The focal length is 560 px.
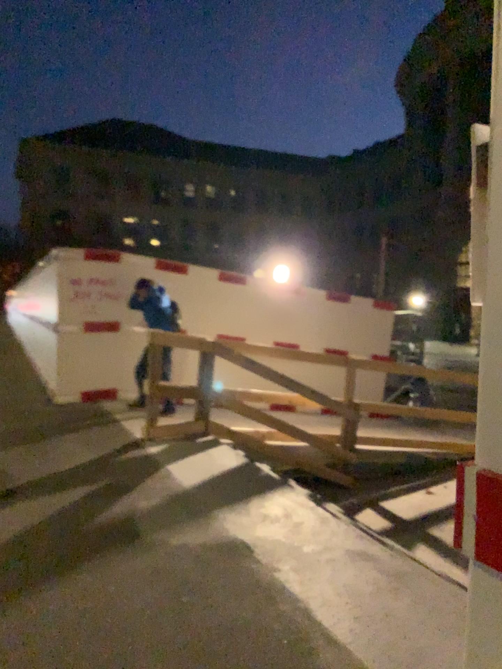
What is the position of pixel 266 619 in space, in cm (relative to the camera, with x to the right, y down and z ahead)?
(7, 125, 240)

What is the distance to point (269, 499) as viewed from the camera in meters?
3.80

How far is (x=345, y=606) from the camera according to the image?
2.51 meters

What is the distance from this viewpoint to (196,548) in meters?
3.08

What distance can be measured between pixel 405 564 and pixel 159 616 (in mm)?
1276

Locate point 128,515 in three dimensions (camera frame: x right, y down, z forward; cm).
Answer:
(-77, 119, 355)

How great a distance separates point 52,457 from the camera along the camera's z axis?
4.67m

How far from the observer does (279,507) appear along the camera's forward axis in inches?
144

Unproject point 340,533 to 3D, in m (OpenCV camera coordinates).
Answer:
(0.52, 1.20, 3.28)

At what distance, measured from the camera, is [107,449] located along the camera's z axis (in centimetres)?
493

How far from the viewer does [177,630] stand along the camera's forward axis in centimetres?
233

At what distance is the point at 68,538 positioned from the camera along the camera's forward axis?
127 inches

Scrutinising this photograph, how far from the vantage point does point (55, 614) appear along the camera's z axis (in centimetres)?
247

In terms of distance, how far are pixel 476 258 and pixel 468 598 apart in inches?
21.9
